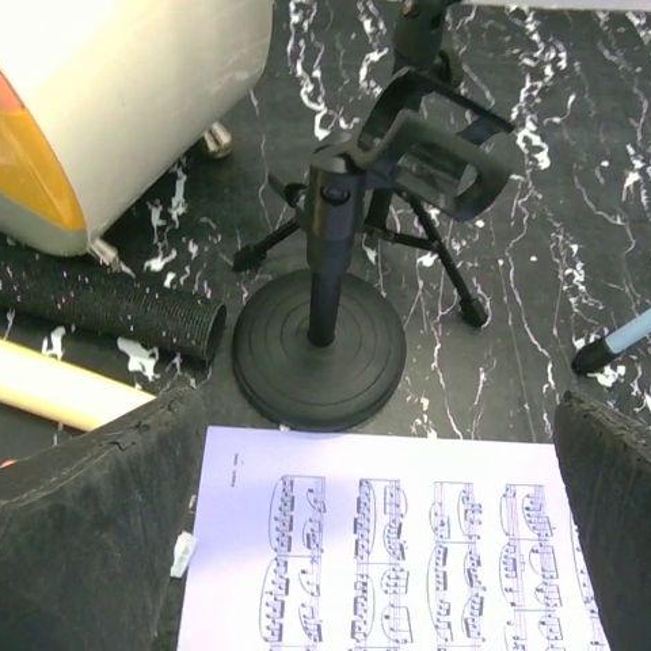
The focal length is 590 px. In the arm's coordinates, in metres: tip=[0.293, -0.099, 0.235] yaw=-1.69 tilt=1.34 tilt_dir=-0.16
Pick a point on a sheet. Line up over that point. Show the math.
Sheet: pixel (387, 541)
Where the gripper would land: (327, 525)
Offset right in the picture ≈ 0.035 m
Offset up in the picture ≈ -0.009 m
Picture right, in the arm's axes = (cos(yaw), sin(yaw)) = (cos(-1.69), sin(-1.69)) = (-0.119, -0.993)
Picture up, in the arm's axes = (-sin(yaw), cos(yaw)) = (0.993, -0.119)
Move = offset right × picture right + offset up × picture up = 0.035 × (-0.119, -0.993) + (-0.009) × (0.993, -0.119) = (-0.013, -0.034) m
New position = tip + move = (0.293, -0.099) + (-0.013, -0.034) = (0.280, -0.133) m
Distance to move = √((-0.013)² + (-0.034)²) = 0.036 m
Lined up to begin with (within 0.02 m)? 0.036 ≥ 0.02, so no
